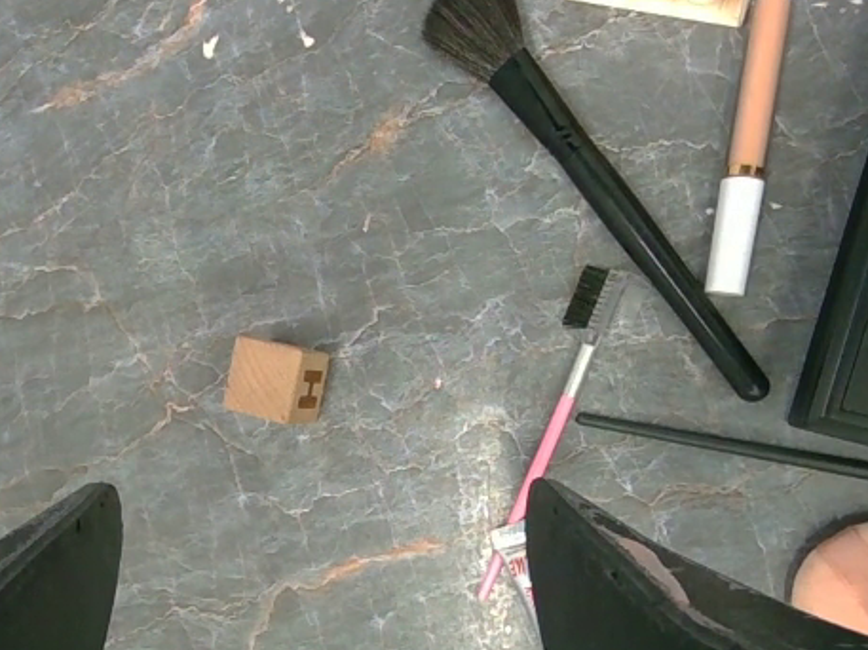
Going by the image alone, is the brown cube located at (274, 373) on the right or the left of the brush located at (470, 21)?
left
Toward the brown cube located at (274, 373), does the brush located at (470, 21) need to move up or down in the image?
down
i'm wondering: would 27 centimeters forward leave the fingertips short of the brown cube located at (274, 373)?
No
